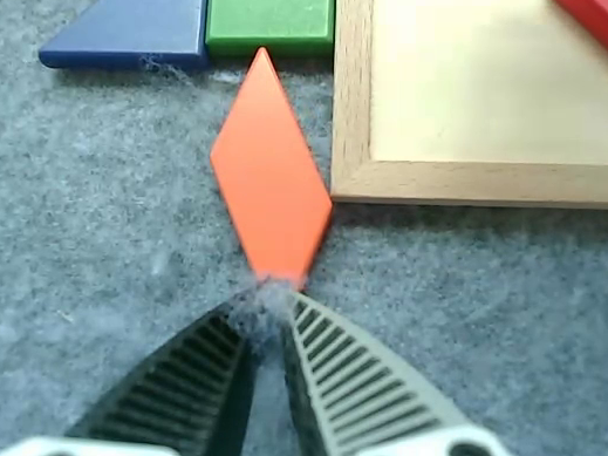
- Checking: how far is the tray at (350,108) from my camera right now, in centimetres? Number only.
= 13.5
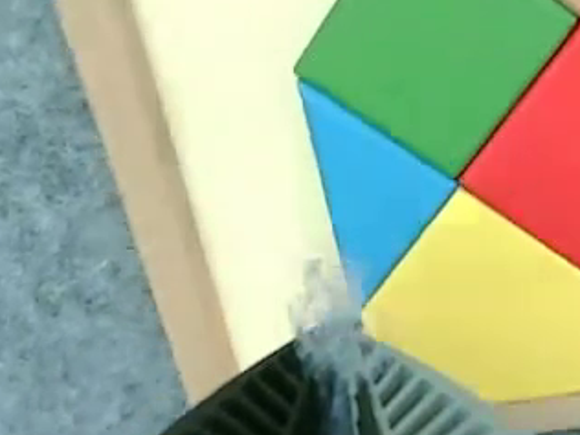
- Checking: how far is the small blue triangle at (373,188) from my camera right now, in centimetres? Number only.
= 14.9
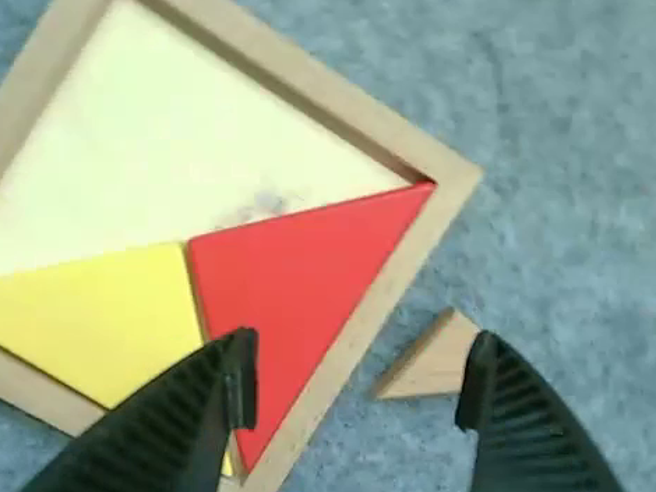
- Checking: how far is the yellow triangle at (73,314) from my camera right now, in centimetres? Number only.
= 16.6
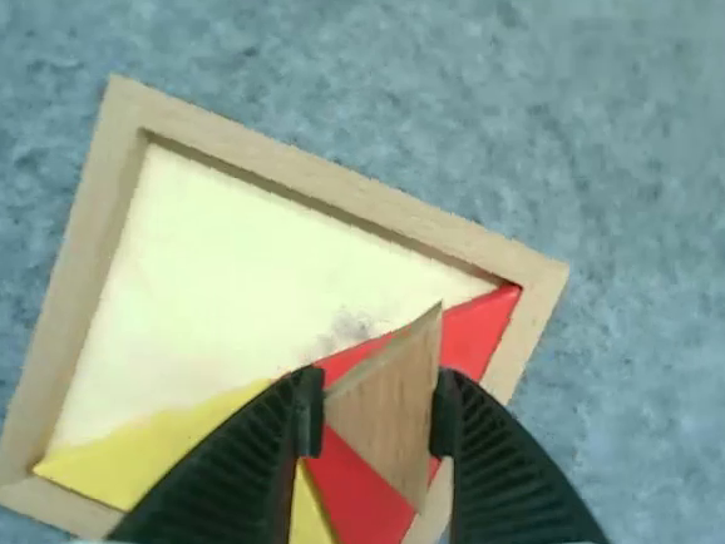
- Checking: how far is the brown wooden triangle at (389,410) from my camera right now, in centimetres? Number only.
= 11.5
